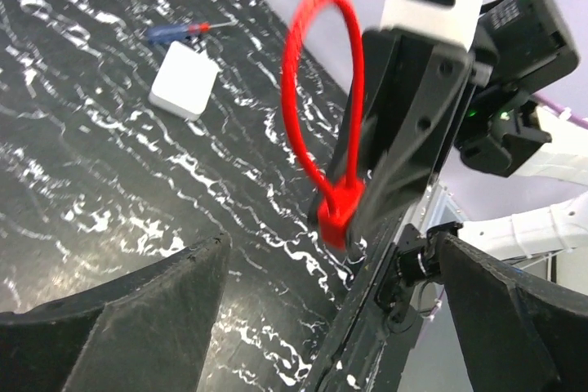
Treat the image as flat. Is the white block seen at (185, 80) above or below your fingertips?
above

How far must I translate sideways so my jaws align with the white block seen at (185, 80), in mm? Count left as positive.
+213

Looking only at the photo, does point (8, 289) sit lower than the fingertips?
yes

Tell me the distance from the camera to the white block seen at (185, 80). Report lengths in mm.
493

